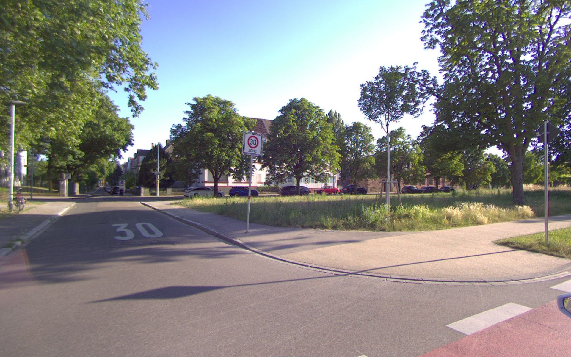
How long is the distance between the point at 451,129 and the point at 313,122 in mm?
23276

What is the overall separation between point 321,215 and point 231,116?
2311 cm

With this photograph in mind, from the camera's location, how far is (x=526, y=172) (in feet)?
214

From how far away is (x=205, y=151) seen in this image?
32.6m

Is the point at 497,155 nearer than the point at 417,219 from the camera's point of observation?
No

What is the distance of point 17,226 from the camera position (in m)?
9.61

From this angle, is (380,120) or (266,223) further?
(380,120)

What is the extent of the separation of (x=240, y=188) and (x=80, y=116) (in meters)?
20.3

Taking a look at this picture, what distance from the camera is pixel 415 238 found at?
7.67 meters

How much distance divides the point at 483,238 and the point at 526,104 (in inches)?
531

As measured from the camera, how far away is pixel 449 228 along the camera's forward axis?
9156 millimetres

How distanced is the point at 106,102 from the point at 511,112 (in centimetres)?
5090

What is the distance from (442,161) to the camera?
4987 cm

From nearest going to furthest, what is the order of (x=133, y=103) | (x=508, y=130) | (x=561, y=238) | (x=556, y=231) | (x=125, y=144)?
(x=561, y=238), (x=556, y=231), (x=133, y=103), (x=508, y=130), (x=125, y=144)

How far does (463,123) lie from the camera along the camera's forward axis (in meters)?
20.3

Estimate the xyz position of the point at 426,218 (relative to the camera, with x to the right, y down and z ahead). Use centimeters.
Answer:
(509, 133, 1073)

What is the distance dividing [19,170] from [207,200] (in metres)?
60.0

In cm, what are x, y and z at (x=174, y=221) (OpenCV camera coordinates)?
(-459, 157, 1181)

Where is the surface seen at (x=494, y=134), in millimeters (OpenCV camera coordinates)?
(11988, -2569, 16969)

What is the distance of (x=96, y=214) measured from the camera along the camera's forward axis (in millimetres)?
14048

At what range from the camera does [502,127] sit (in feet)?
54.3

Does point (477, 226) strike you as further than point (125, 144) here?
No

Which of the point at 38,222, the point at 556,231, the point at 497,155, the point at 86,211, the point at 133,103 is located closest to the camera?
the point at 556,231
